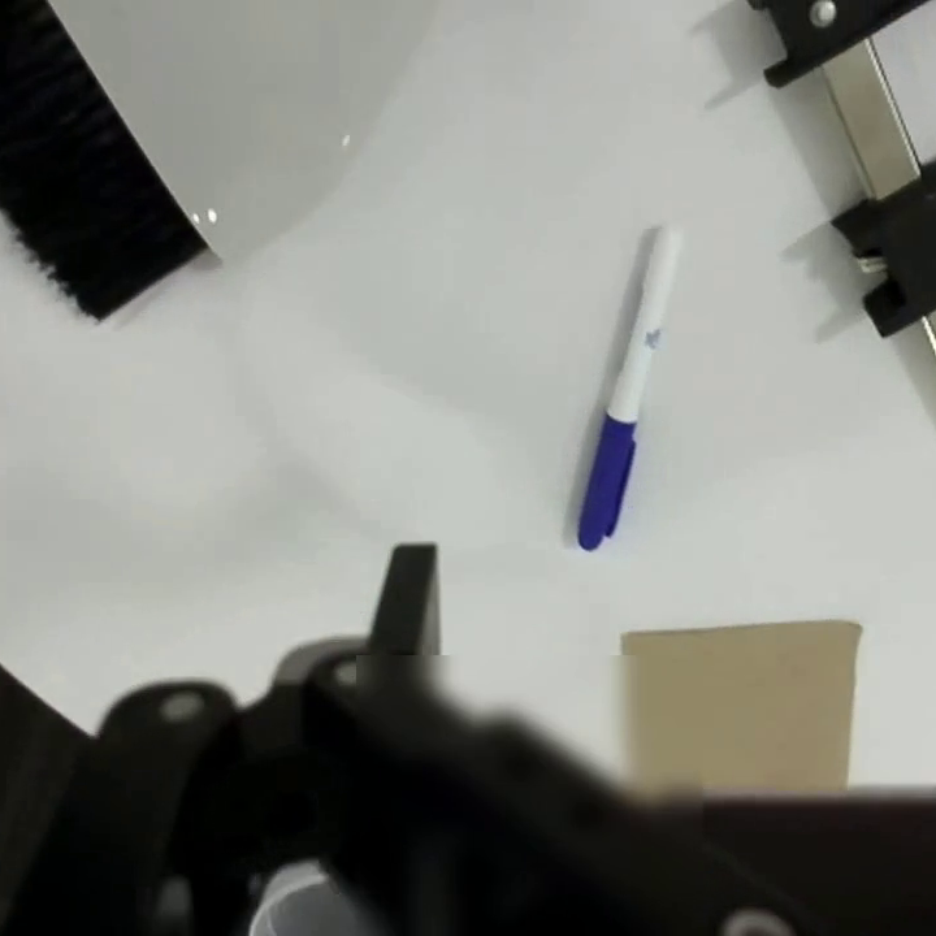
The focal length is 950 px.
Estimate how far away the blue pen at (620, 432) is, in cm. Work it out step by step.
True span ≈ 13.7 cm
Endpoints: (592, 550), (670, 226)
Span in the image = √((670 − 592)² + (550 − 226)²) = 333 px
Depth = focal length × true span ÷ span in the image = 950 × 13.7 ÷ 333 = 39.1 cm
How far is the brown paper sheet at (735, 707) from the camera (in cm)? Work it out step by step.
True span ≈ 10.8 cm
Endpoints: (627, 708), (852, 706)
Span in the image = √((852 − 627)² + (708 − 706)²) = 225 px
Depth = focal length × true span ÷ span in the image = 950 × 10.8 ÷ 225 = 45.6 cm
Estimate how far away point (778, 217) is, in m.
0.341
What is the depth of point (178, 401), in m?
0.374
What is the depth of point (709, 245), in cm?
34.5
